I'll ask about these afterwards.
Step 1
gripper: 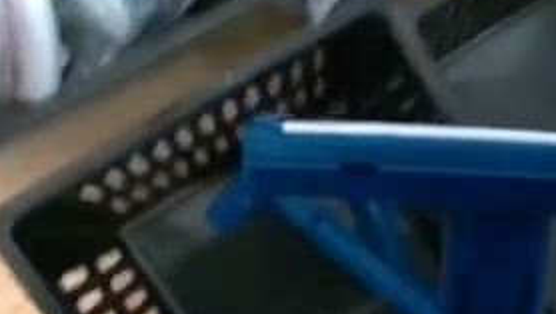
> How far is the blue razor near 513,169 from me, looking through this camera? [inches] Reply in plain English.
The camera depth at the blue razor near 513,169 is 2.0 in.
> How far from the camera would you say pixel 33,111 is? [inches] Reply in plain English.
The camera depth at pixel 33,111 is 6.8 in.
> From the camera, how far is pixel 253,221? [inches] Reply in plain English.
Pixel 253,221 appears at a camera distance of 8.5 in.
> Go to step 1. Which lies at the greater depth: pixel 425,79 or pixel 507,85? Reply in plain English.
Comparing how far pixel 425,79 and pixel 507,85 are from the camera, the farther is pixel 507,85.
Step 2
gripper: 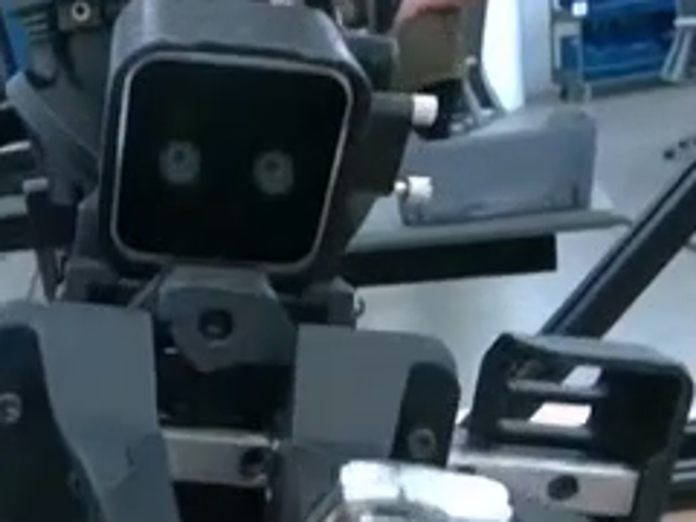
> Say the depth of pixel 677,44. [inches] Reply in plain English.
The camera depth at pixel 677,44 is 218.8 in.
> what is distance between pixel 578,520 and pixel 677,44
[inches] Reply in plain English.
A string stretched from pixel 578,520 to pixel 677,44 would measure 228.7 in.
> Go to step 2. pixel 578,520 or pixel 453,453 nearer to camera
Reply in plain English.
Between pixel 578,520 and pixel 453,453, the lens is nearest to pixel 578,520.
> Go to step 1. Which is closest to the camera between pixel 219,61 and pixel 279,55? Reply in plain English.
Weighing pixel 219,61 against pixel 279,55 for camera distance, the nearer is pixel 279,55.
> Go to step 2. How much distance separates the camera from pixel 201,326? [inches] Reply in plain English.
The distance between the lens and pixel 201,326 is 7.2 in.
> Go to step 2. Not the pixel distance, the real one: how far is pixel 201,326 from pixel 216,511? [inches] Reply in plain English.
The distance of pixel 201,326 from pixel 216,511 is about 1.5 in.
